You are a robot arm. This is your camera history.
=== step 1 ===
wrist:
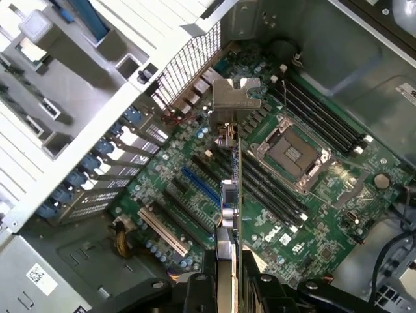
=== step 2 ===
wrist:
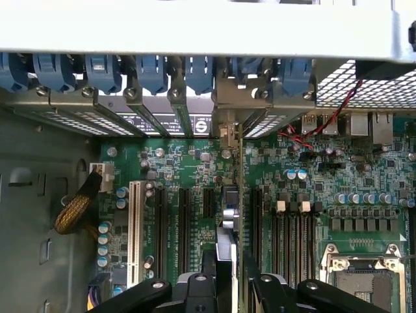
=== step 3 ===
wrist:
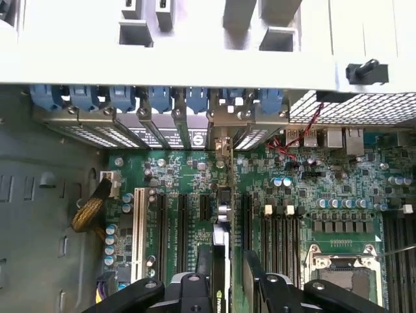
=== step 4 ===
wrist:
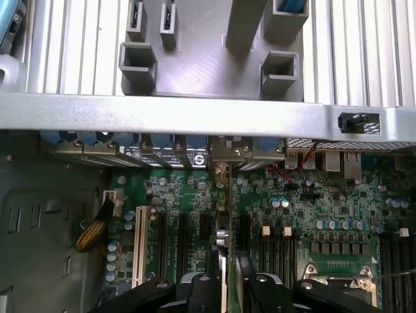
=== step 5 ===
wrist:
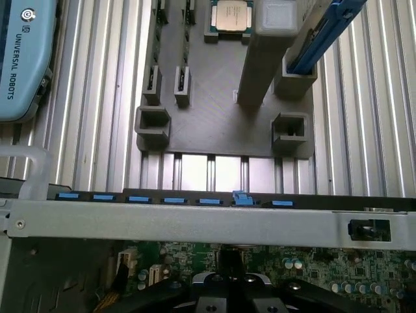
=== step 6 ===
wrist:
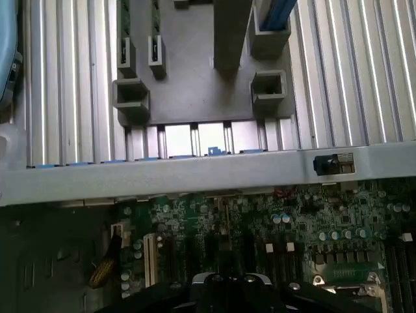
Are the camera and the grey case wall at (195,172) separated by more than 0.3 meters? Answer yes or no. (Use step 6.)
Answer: No.
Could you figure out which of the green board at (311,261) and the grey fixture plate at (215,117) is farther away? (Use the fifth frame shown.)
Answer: The grey fixture plate is the farther one.
